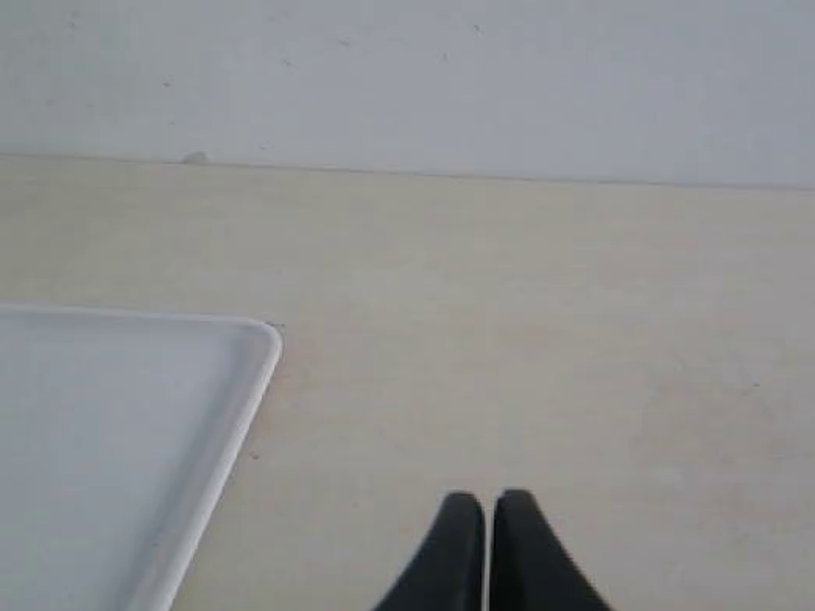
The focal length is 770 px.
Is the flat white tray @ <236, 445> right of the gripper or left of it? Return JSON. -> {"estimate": "left"}
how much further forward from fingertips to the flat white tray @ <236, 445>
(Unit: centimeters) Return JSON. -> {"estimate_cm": 23.0}
